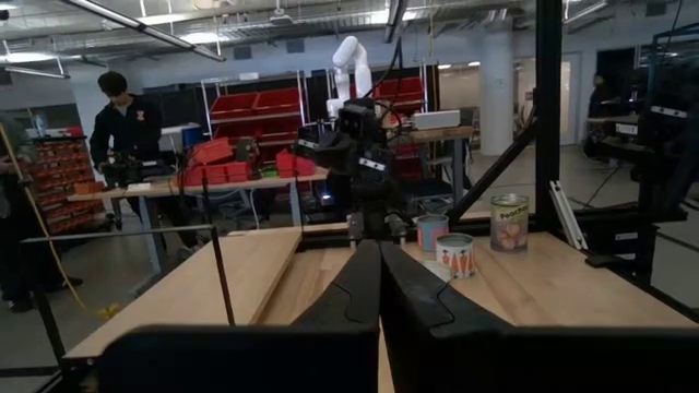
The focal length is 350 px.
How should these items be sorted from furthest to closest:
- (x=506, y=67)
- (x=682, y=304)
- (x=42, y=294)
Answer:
(x=506, y=67), (x=682, y=304), (x=42, y=294)

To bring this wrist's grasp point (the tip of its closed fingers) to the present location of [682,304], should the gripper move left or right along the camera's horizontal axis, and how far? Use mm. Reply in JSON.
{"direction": "right", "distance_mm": 413}

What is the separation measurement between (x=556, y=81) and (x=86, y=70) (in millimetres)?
5270

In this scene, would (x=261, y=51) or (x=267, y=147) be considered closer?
(x=267, y=147)

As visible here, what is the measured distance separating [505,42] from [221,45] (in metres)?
3.387

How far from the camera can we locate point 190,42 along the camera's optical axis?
3971 mm

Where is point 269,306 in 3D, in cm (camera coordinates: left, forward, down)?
(12.8, 54.7, 16.5)

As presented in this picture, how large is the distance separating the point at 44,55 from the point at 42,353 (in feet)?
12.284

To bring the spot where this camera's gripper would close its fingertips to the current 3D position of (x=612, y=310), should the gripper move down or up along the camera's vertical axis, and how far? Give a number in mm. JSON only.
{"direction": "down", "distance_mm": 124}

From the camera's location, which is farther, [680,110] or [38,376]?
[38,376]

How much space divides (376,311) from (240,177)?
2.652 m

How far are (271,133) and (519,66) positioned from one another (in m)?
2.977

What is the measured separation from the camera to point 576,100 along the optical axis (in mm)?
3971

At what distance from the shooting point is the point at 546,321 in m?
0.444

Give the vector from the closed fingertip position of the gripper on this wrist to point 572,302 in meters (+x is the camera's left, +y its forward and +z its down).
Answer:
(-0.291, 0.368, 0.122)

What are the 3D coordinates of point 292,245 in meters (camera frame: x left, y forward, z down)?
(0.116, 0.690, 0.088)

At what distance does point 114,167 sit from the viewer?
100.07 inches

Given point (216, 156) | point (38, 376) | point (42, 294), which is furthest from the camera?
point (216, 156)

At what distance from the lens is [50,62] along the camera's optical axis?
4143 mm

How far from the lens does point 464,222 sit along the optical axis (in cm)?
80.3

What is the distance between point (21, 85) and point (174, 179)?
3.138 m

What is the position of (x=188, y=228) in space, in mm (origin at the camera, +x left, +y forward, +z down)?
(161, 348, 29)

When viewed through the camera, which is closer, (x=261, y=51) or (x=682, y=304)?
(x=682, y=304)

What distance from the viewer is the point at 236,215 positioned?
3236mm

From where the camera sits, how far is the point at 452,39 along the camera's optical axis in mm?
4134

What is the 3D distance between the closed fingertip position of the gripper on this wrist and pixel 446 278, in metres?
0.510

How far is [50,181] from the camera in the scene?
3.262 meters
